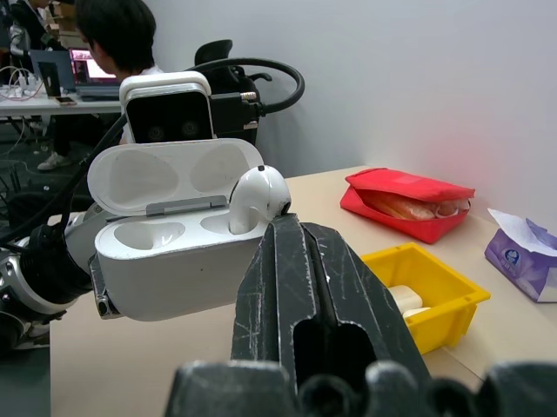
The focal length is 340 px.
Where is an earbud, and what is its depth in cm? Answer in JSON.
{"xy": [258, 198], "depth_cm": 10.5}
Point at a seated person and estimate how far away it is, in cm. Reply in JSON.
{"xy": [123, 39], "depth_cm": 92.9}
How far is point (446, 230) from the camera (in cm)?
62.3
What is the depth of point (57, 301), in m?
0.28
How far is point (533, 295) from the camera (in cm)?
47.4
